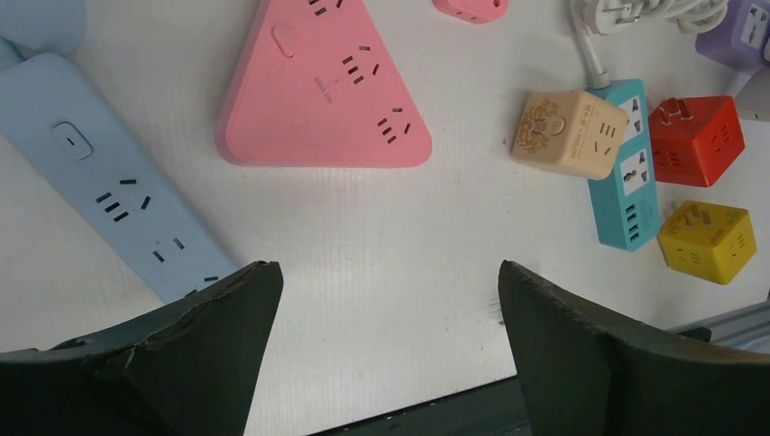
Question: Suppose the image is rotated so its right edge becomes the top edge. Would the light blue power strip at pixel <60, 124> be below or above the red cube at pixel <696, 133>?
Answer: below

Question: In the OpenGL convention, where the camera looks down the negative z axis, which object has the more negative z value, the plug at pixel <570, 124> or the light blue power strip?
Answer: the plug

Question: Suppose the plug and the red cube at pixel <696, 133> swapped positions. From the camera's view, which side of the plug would the red cube at pixel <696, 133> sit on, right or left?
Answer: left

Question: Would it be false to say the pink block at pixel <319, 111> is to the right of the light blue power strip from the camera's view?
Answer: no

Question: First claim: the light blue power strip is closer to the camera than the plug. Second claim: the plug is closer to the camera than the light blue power strip. Which should be rejected, the first claim or the second claim?
Answer: the second claim

Question: If you scanned the image starting at its left edge, which would you reach last, the plug or the pink block at pixel <319, 111>?
Answer: the plug

